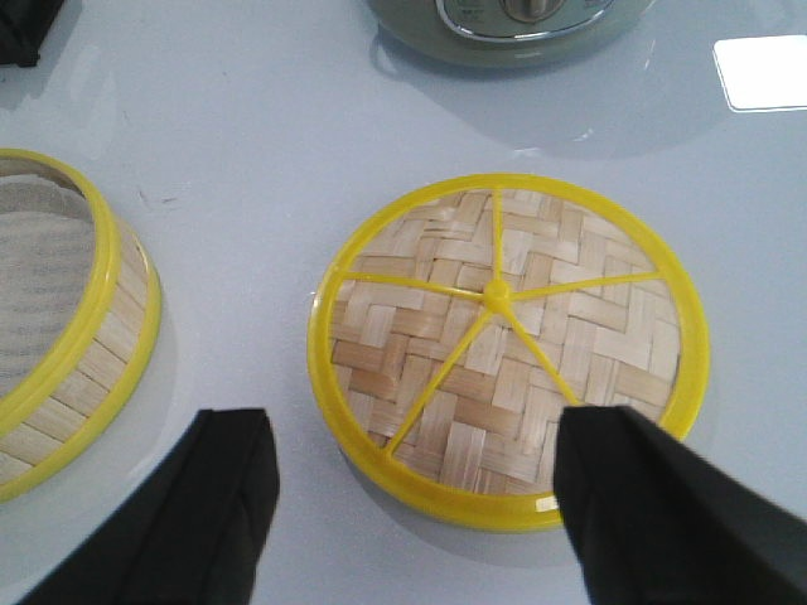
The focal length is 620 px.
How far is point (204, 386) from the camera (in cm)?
37.7
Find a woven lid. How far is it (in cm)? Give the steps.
Pixel: (497, 301)
Edge pixels: (347, 452), (656, 236)
Apparent size = √((656 − 347)² + (452 − 236)²) = 377 px
Real size ≈ 21.8 cm
Distance = focal length × real size ÷ apparent size = 620 × 21.8 ÷ 377 = 35.9 cm
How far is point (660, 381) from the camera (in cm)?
32.0
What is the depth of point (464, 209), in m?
0.388
